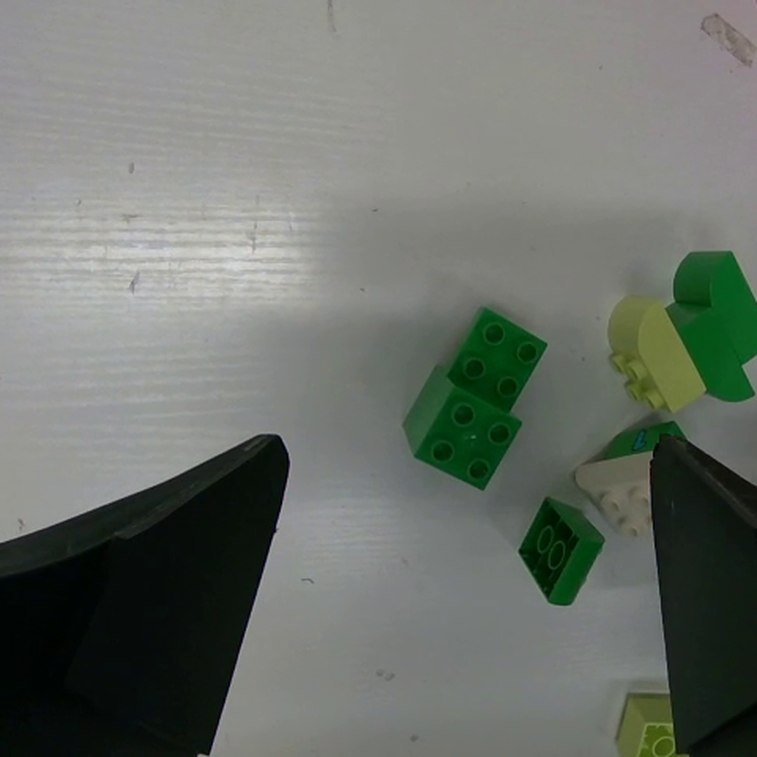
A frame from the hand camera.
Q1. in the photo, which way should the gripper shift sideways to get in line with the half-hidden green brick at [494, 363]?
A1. right

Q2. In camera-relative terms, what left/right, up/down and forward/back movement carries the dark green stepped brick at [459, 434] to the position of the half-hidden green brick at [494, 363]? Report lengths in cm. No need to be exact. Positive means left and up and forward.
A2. (-1, 3, 2)

